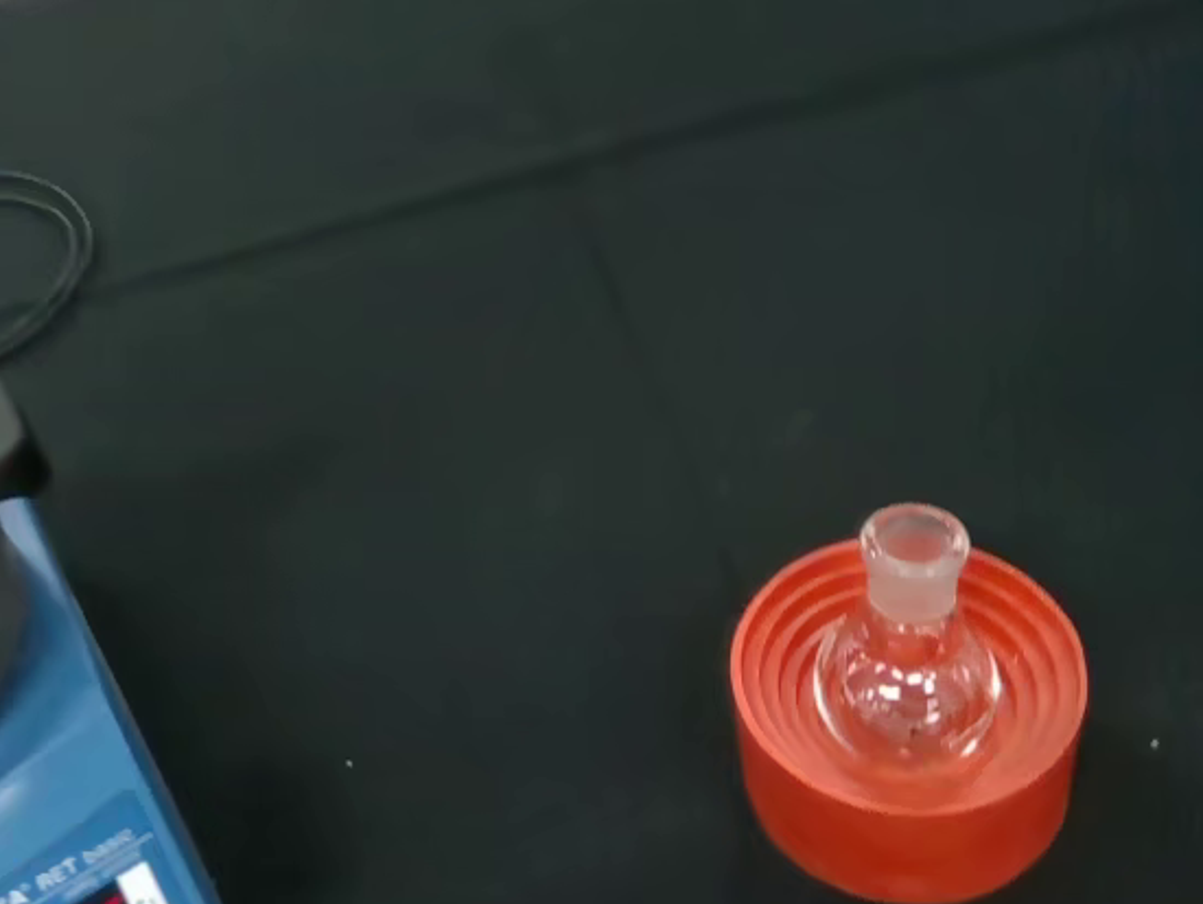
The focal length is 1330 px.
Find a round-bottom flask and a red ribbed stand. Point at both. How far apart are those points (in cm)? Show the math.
Round-bottom flask: at (910, 677), depth ~ 36.0 cm
Red ribbed stand: at (910, 771), depth ~ 35.9 cm
Offset across the image ~ 2.5 cm
Depth offset = 36.0 - 35.9 = 0.1 cm
Distance = sqrt(offset across the image**2 + depth offset**2) = sqrt(2.5**2 + 0.1**2) = 2.5 cm
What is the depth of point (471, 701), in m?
0.45
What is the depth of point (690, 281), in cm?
57.0
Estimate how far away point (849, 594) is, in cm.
39.5
